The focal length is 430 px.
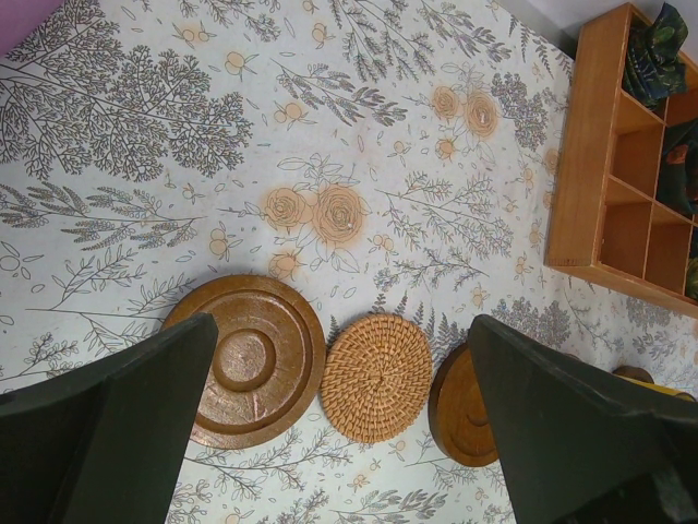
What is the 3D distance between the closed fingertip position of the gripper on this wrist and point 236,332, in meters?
0.137

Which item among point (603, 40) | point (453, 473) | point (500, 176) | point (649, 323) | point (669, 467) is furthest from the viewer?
point (649, 323)

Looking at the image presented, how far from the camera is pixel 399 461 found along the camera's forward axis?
33.6cm

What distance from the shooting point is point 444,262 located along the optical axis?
356 millimetres

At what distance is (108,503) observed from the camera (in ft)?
0.276

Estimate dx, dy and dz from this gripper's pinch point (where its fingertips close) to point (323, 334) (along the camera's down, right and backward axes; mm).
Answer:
(27, -15, -141)

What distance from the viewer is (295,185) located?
0.291 meters

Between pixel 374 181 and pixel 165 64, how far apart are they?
15.7 centimetres

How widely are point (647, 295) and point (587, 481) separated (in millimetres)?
478

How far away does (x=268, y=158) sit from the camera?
28.2 centimetres

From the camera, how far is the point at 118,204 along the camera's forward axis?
23.9cm

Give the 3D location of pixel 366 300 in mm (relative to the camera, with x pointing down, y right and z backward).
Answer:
(25, 12, -320)

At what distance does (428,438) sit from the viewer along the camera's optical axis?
1.148ft

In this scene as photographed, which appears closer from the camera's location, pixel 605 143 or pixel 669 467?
pixel 669 467

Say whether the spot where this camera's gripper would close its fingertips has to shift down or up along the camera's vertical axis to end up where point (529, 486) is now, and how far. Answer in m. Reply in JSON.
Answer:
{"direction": "down", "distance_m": 0.035}

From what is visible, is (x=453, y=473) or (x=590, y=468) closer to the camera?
(x=590, y=468)

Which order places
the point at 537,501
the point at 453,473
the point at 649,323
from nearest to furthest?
the point at 537,501, the point at 453,473, the point at 649,323

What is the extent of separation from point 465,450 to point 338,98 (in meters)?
0.300

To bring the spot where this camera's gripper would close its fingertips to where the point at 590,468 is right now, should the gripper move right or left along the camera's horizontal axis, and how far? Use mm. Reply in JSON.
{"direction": "right", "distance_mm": 48}

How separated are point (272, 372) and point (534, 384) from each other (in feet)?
0.671

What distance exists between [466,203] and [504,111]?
0.328 feet

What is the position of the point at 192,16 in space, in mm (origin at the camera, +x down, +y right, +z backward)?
(-154, -97, -257)

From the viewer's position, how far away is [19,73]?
21.7cm

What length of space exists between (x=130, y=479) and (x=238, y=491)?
0.209 metres

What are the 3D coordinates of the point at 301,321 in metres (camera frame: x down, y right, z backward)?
(0.035, -0.033, -0.282)

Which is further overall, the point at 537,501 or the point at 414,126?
the point at 414,126

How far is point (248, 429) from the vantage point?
0.267 m
